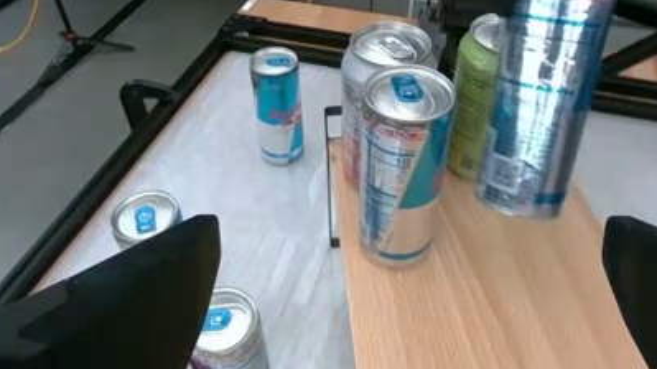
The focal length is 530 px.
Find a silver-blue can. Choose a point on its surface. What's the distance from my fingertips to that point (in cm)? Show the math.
Where the fingertips would meet: pixel (408, 236), depth ≈ 11.0 cm
Silver-blue can: pixel (275, 61), depth ≈ 57.7 cm
Forward = object depth - fingertip depth = 57.7 - 11.0 = 46.7 cm
Right of the fingertips ≈ -10.0 cm
Down from the fingertips ≈ -10.7 cm
Total distance = √(forward² + right² + down²) = √(46.7² + (-10.0)² + (-10.7)²) = 48.9 cm
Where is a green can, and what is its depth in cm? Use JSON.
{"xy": [483, 38], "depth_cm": 36.3}
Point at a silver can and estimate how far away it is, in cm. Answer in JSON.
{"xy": [231, 366], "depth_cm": 34.9}
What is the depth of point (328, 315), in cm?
50.5
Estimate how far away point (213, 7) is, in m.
2.62
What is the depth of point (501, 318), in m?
0.34
